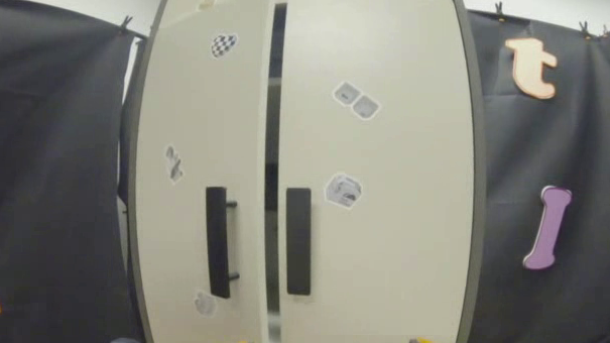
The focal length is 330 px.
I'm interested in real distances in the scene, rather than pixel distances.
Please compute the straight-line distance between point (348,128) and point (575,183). ~86.6 cm
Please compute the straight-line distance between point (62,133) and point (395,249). ~107.8 cm
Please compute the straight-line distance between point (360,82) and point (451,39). ~15.3 cm
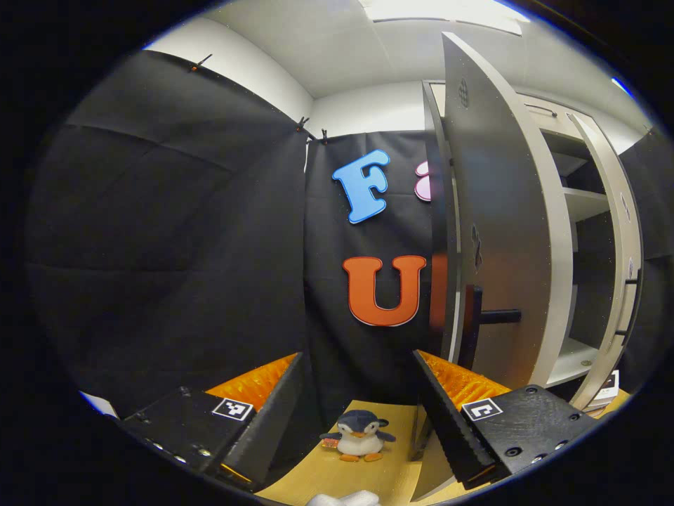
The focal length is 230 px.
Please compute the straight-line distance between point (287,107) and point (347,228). ~129.9 cm
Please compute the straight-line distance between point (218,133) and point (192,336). ~68.0 cm
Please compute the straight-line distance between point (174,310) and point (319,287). ~59.1 cm
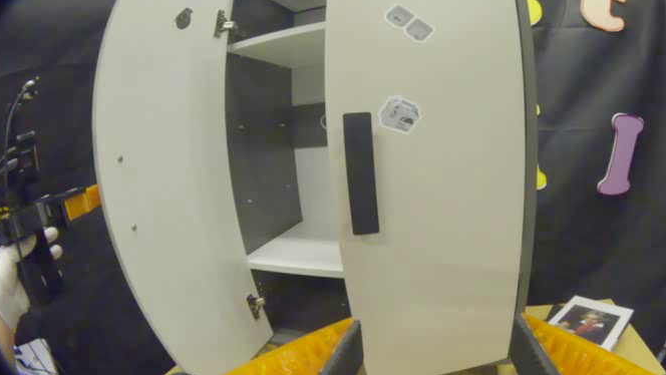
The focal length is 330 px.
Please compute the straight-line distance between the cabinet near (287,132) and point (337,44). ~43.7 cm
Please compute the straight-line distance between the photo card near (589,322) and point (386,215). ~58.1 cm
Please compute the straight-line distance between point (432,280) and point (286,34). ~50.5 cm
